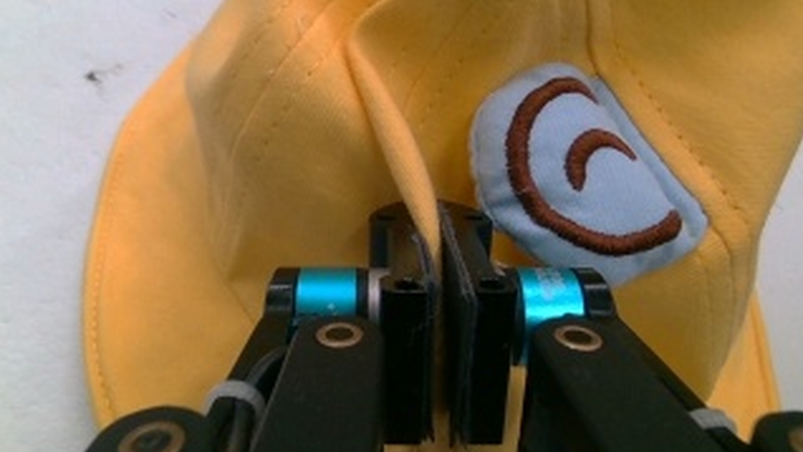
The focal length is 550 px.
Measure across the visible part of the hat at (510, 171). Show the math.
True span: about 18.2 cm
Endpoints: (107, 171), (784, 171)
Span in the image = 784 - 107 = 677 px
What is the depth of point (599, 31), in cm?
11.5
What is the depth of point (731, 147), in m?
0.110
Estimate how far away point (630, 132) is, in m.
0.115
